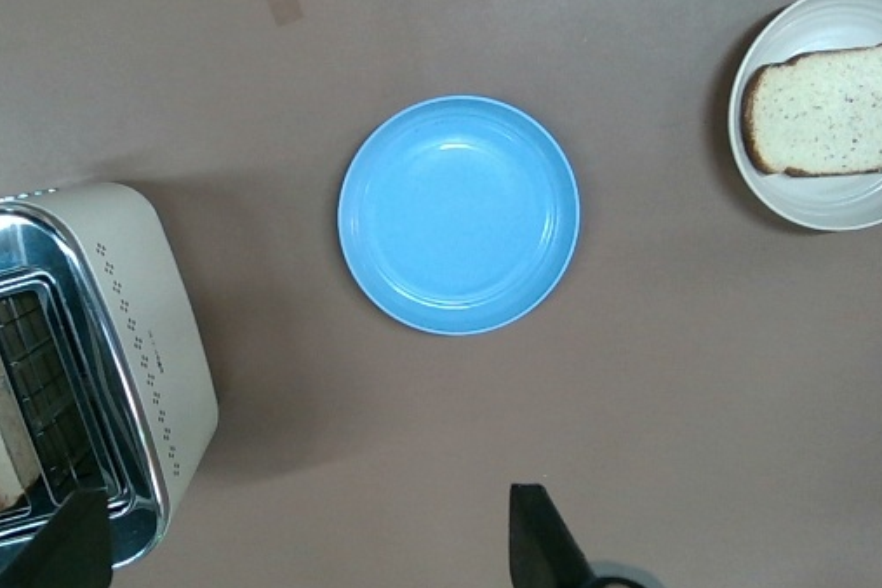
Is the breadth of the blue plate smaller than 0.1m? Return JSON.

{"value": false}

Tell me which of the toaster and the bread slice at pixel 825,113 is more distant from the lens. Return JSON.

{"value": "bread slice"}

